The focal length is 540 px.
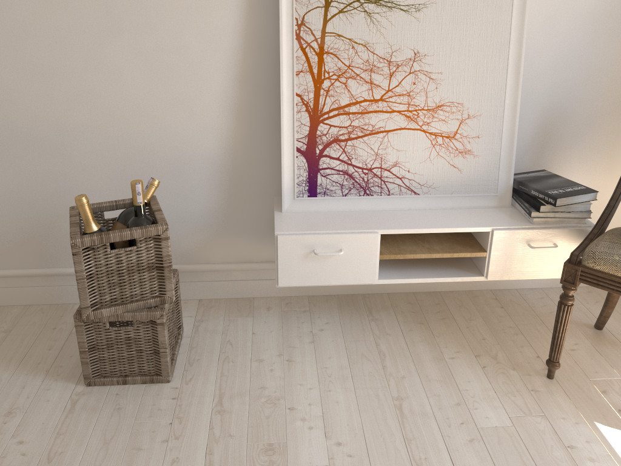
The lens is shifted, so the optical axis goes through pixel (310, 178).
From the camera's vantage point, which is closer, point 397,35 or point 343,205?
point 397,35

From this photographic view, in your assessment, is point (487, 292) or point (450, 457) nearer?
point (450, 457)

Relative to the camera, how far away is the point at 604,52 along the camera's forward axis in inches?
78.4

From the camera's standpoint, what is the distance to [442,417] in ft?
5.28

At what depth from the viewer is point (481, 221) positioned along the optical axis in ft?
6.16

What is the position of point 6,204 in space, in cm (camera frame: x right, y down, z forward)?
(-115, 10, 202)

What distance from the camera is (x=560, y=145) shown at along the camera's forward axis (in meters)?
2.10

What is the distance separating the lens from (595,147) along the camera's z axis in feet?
6.95

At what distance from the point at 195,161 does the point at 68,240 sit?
601mm

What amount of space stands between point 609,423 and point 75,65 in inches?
81.4

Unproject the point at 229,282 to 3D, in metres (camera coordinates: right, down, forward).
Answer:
(-0.33, 0.42, 2.19)

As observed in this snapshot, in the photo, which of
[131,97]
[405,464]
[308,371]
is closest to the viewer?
[405,464]

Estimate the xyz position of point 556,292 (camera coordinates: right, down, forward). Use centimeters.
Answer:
(105, 48, 227)

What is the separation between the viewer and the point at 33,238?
208 centimetres

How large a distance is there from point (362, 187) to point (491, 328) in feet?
2.42

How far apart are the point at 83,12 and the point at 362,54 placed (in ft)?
3.15

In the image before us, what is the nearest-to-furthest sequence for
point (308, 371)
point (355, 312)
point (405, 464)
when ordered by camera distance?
point (405, 464)
point (308, 371)
point (355, 312)

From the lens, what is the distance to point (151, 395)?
5.54 feet

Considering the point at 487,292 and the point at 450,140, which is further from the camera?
the point at 487,292

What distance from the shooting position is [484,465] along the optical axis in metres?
1.45

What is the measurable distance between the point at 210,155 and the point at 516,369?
4.32 feet

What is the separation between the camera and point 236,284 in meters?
2.19

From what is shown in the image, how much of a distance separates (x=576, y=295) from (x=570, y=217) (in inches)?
22.8
